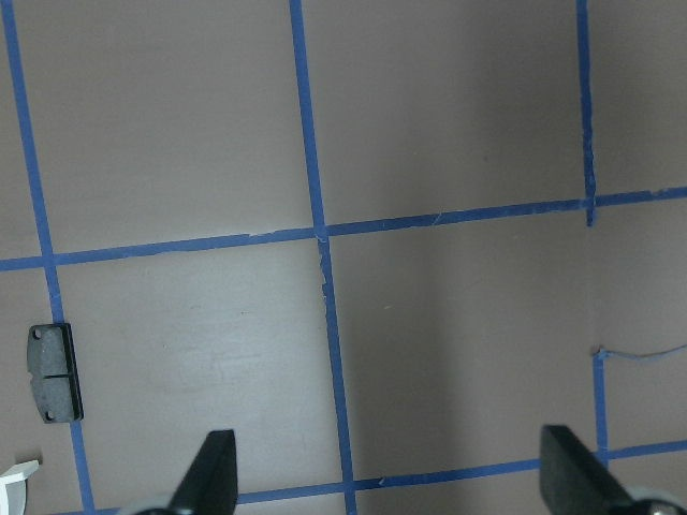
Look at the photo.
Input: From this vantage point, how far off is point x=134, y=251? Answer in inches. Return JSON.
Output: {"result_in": 17.3}
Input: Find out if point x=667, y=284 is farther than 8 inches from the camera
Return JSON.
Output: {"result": true}
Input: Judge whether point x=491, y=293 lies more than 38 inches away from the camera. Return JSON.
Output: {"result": false}
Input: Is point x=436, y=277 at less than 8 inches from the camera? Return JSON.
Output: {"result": false}
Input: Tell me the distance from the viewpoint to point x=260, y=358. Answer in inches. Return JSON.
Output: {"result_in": 17.8}
